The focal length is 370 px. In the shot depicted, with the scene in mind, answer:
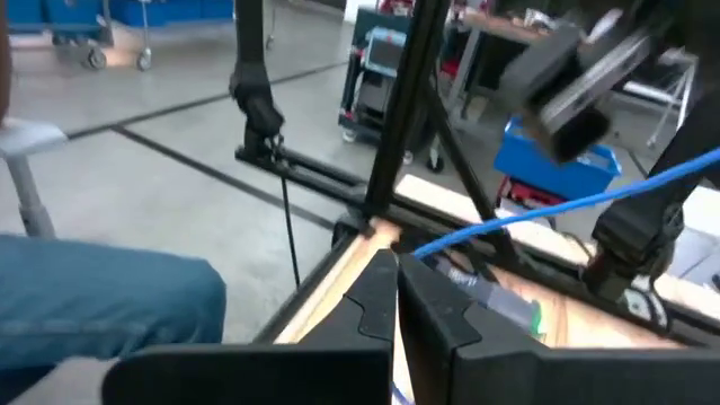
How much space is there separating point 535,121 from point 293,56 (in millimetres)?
4589

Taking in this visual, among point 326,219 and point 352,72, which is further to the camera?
point 352,72

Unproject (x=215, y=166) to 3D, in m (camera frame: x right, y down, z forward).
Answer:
(-0.813, -0.203, 2.056)

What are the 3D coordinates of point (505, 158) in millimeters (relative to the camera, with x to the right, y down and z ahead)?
(748, -226, 1872)

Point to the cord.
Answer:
(434, 247)

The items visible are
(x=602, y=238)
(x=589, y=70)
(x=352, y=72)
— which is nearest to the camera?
(x=589, y=70)

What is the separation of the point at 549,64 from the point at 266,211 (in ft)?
5.780

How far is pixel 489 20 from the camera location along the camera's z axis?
6.664 feet

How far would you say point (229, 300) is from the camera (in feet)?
4.391

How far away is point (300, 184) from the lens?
648 millimetres

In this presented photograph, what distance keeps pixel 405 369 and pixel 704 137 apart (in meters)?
0.411

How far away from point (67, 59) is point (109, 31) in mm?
459

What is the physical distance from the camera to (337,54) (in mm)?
4810

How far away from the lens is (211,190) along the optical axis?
1870 mm

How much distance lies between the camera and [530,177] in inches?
73.11

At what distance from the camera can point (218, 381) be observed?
34 mm

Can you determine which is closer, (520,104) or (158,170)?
(520,104)

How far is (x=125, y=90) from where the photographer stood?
8.683ft
